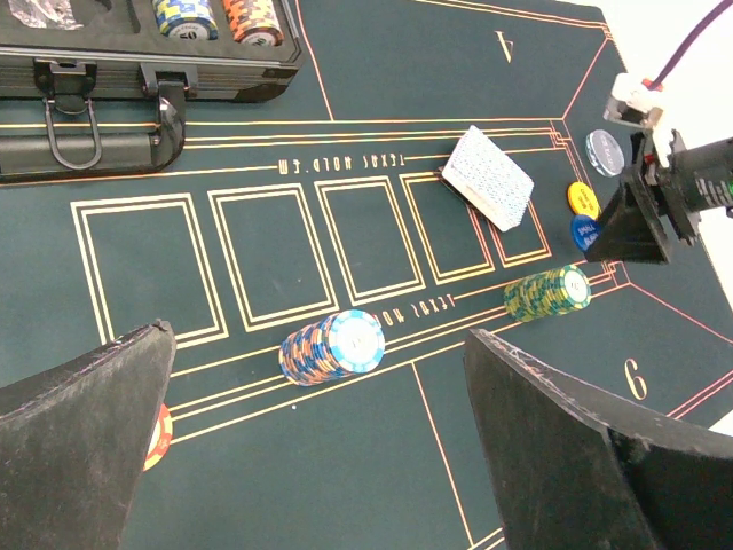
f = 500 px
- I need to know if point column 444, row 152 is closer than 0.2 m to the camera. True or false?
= false
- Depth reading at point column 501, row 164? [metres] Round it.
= 0.50
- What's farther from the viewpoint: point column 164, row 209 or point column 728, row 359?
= point column 728, row 359
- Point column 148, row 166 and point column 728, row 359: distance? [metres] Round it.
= 0.74
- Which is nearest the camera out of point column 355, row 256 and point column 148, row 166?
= point column 148, row 166
